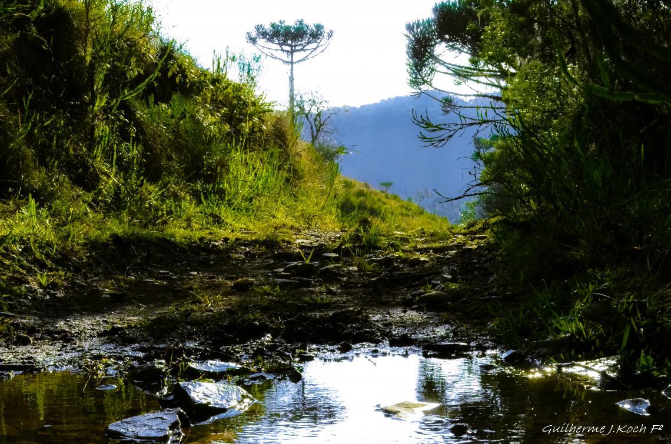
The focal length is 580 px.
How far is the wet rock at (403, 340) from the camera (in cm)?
297.3
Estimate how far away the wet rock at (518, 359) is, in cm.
257.8
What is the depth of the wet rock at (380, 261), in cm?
493.4
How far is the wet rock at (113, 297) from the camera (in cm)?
378.7
